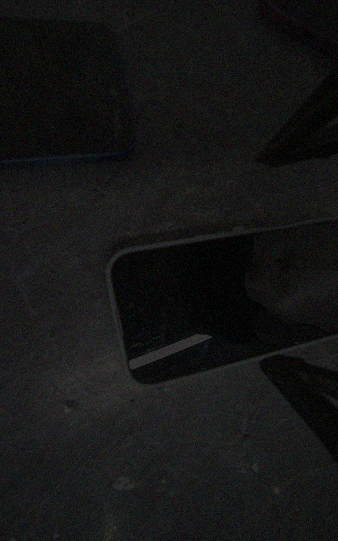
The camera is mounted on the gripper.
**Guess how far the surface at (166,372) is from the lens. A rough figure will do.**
10 cm

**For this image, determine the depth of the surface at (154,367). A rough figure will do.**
10 cm

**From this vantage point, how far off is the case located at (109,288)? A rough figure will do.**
10 cm

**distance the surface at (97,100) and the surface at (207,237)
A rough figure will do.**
9 cm

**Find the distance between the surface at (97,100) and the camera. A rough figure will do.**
10 cm

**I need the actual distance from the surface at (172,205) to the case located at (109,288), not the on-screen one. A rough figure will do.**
6 cm

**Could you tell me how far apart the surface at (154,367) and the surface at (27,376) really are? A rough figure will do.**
6 cm

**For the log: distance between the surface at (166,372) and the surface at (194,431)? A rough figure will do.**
5 cm

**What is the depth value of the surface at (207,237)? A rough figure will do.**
11 cm

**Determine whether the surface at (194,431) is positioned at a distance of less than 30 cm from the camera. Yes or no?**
yes

